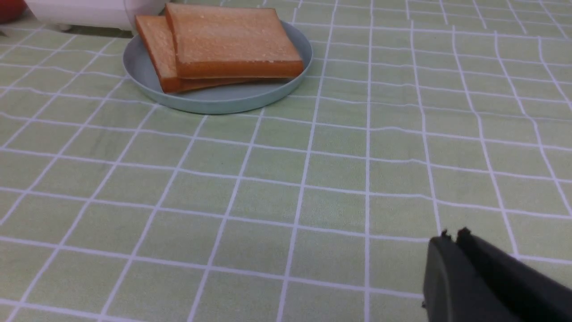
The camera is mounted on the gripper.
the spot at pixel (278, 88) camera distance:
360 millimetres
the spot at pixel (221, 129) camera distance:
348 millimetres
estimated depth of the plate at (214, 104):
352 millimetres
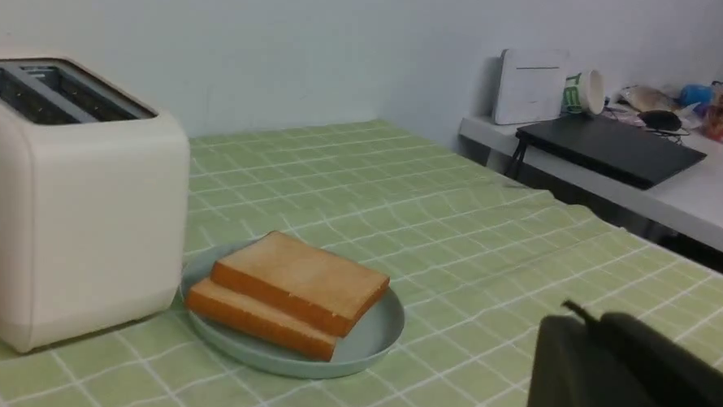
the spot at pixel (583, 388) camera distance:
96 millimetres
the laptop at (609, 147) camera distance:
1358 millimetres
estimated depth of the spot at pixel (221, 129):
988 millimetres
